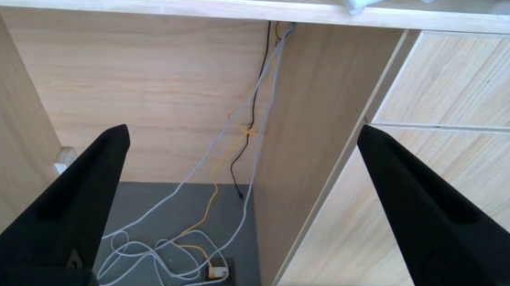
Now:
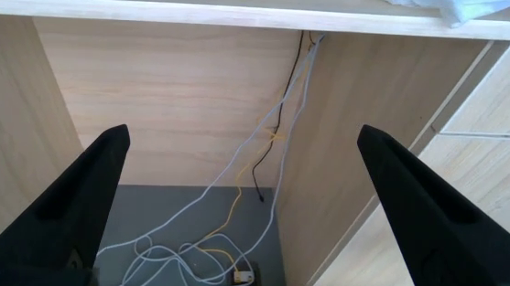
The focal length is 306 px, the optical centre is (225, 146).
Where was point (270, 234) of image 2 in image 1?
[246, 230]
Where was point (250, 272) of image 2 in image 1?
[225, 268]
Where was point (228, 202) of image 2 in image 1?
[205, 199]
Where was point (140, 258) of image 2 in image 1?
[116, 253]
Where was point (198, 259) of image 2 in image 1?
[173, 254]
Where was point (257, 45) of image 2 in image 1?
[226, 40]
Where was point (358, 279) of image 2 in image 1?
[323, 274]
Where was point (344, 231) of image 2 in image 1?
[303, 225]
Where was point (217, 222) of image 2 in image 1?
[195, 218]
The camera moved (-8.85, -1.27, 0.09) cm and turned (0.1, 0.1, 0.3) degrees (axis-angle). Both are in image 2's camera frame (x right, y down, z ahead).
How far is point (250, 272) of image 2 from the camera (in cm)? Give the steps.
In image 1: (225, 268)
Lens distortion: small
With the camera's turn undone = (225, 268) rotated by (-0.1, -0.1, -0.3) degrees = (225, 269)
Disparity in x = 225 - 250 = -25 px
Pixels from centre = 225 - 225 = 0 px
Depth = (focal length × move right - pixels from centre × move ahead) / disparity = (306 × (-8.85) - 0 × 0.09) / (-25) = (-2708.1 - 0) / (-25) = -2708.1 / (-25) = 108.3 cm
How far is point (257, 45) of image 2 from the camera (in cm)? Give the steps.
In image 1: (226, 40)
Lens distortion: small
With the camera's turn undone = (226, 40) rotated by (-0.1, -0.1, -0.3) degrees = (225, 41)
Disparity in x = 225 - 257 = -32 px
Pixels from centre = 225 - 225 = 0 px
Depth = (focal length × move right - pixels from centre × move ahead) / disparity = (306 × (-8.85) - 0 × 0.09) / (-32) = (-2708.1 - 0) / (-32) = -2708.1 / (-32) = 84.6 cm
